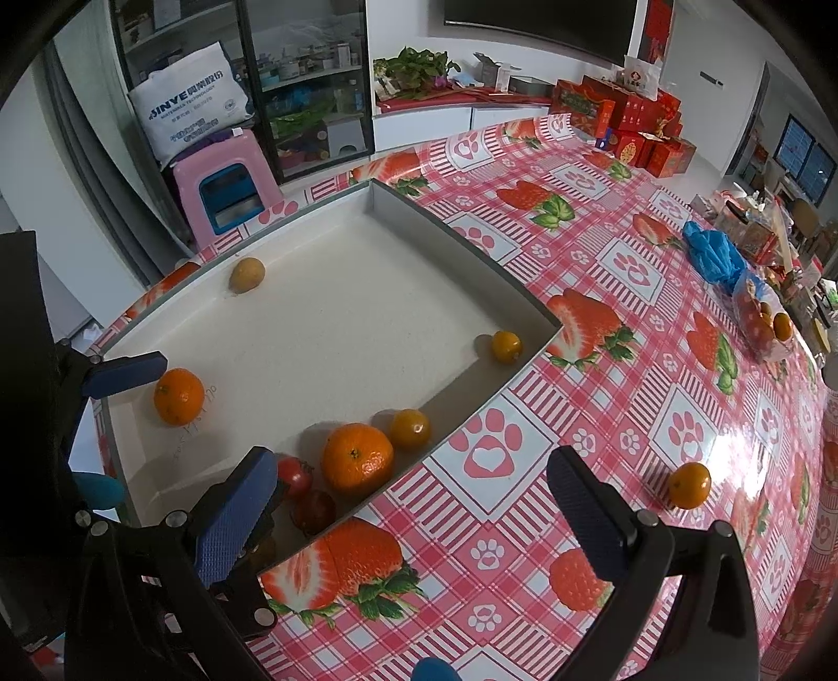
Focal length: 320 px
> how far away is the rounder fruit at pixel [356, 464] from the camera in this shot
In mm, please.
About 148 mm.
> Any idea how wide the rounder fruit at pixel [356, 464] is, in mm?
About 36 mm.
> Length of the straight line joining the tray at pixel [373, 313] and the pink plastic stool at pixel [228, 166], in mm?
About 930 mm.
